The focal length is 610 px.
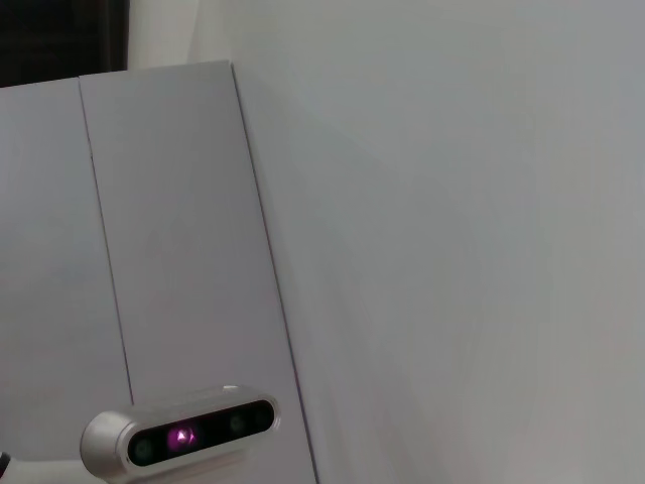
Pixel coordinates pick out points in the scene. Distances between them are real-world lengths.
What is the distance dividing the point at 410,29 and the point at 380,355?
53.5 cm

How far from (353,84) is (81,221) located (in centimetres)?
97.3

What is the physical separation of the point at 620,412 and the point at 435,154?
342 millimetres

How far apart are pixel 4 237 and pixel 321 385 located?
894mm

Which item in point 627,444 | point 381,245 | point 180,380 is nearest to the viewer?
point 627,444

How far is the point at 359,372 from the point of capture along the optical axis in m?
1.133

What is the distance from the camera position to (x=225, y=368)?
61.45 inches

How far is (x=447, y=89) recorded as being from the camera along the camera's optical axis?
686 mm

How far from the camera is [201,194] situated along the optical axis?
1635 millimetres

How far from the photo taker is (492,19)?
1.952ft

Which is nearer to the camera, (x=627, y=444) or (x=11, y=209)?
(x=627, y=444)

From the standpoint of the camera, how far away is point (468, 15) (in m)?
0.626

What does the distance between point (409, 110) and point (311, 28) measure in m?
0.346

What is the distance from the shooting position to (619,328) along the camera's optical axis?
54.5cm

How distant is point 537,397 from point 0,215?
1418 mm

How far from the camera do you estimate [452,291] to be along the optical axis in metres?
0.782

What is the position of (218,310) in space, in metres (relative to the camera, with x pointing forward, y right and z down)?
(1.583, -0.288, 0.173)

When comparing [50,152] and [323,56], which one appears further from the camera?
[50,152]

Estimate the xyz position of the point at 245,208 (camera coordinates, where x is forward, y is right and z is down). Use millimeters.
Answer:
(1643, -226, -95)

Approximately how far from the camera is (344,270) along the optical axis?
110.7 cm

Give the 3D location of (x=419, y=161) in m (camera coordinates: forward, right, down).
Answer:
(0.773, 0.114, -0.103)

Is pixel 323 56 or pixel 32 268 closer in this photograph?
pixel 323 56

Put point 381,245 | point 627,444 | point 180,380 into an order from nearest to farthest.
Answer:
point 627,444 < point 381,245 < point 180,380
